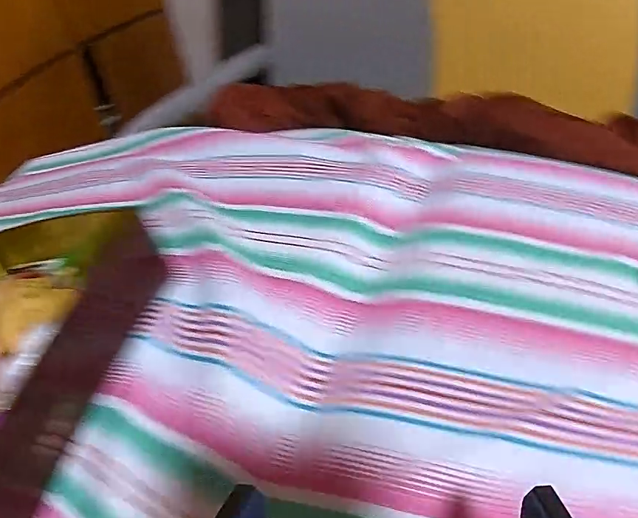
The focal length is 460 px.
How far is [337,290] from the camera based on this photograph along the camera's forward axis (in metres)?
0.253

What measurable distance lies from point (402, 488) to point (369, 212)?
191 mm

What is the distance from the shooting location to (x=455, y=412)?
6.89 inches

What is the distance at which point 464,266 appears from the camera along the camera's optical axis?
0.800 ft

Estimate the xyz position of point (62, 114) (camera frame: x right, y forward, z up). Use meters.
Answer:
(-0.660, 0.998, 0.406)

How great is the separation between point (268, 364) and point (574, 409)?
14.2 centimetres

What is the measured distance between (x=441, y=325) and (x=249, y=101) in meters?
0.422

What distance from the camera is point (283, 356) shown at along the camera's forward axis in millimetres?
218

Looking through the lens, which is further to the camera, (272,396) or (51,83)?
(51,83)

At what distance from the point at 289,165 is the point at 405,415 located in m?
0.249

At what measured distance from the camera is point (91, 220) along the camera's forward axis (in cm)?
29.6

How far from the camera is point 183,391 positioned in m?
0.210

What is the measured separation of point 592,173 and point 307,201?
0.220 m

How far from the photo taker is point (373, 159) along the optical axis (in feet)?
1.166

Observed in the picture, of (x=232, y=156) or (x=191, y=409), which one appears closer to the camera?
(x=191, y=409)

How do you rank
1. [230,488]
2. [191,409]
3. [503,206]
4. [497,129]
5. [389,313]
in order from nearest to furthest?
[230,488] → [191,409] → [389,313] → [503,206] → [497,129]

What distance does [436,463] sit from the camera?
6.24 inches

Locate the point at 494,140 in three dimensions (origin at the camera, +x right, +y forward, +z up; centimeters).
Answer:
(14.3, 36.1, 10.7)

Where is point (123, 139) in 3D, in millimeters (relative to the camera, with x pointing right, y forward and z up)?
(-275, 587, 180)

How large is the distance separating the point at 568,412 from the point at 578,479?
3.2 cm

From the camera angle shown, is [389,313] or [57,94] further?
[57,94]

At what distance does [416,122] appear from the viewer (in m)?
0.401

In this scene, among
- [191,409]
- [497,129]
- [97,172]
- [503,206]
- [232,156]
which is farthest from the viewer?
[97,172]
